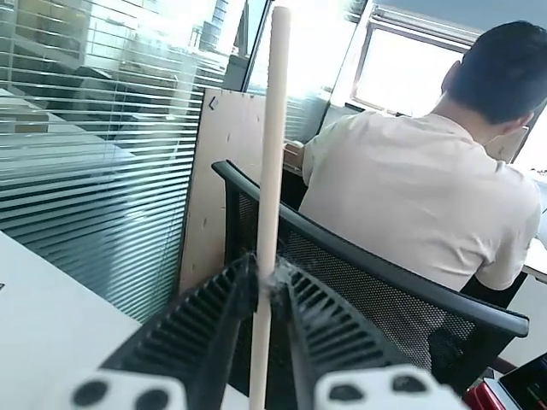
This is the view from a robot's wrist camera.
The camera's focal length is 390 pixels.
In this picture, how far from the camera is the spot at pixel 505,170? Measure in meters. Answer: Somewhere near 0.629m.
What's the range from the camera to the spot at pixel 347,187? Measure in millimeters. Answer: Approximately 704mm.
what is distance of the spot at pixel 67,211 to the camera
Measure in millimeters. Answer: Depth: 815mm.
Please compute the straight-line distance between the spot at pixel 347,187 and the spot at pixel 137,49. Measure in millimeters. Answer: Just about 517mm.
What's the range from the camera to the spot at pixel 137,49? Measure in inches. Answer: Close to 31.8in.
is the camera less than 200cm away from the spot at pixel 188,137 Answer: yes
